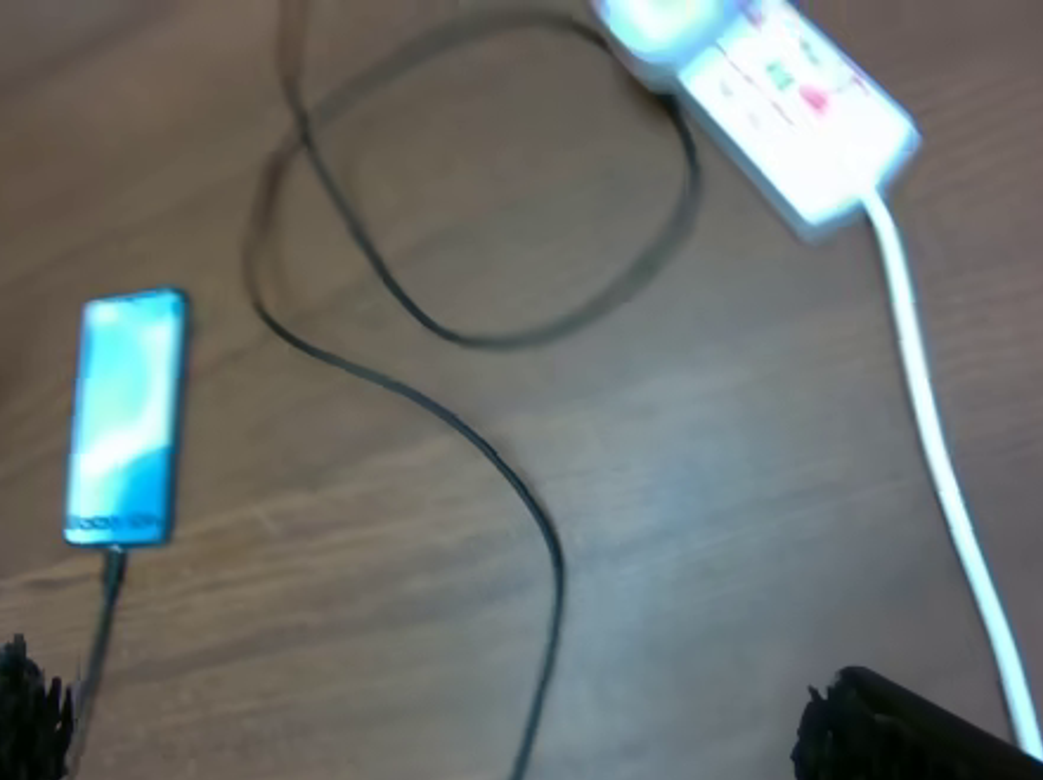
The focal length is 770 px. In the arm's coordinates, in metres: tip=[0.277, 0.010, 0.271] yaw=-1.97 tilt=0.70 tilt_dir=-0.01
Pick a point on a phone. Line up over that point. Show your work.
Phone: at (119, 492)
Spot straight below the gripper: (638, 620)
Offset right in the picture ≈ -0.301 m
Offset up in the picture ≈ 0.068 m
Picture right, in the arm's axes = (cos(yaw), sin(yaw)) = (cos(-1.97), sin(-1.97)) = (-0.389, -0.921)
Picture up, in the arm's axes = (-sin(yaw), cos(yaw)) = (0.921, -0.389)
Move = offset right × picture right + offset up × picture up = -0.301 × (-0.389, -0.921) + 0.068 × (0.921, -0.389) = (0.180, 0.251) m
New position = tip + move = (0.277, 0.010) + (0.180, 0.251) = (0.457, 0.261) m
Distance to move = √(0.180² + 0.251²) = 0.309 m
Lined up before moving (within 0.02 m)? 0.309 ≥ 0.02, so no
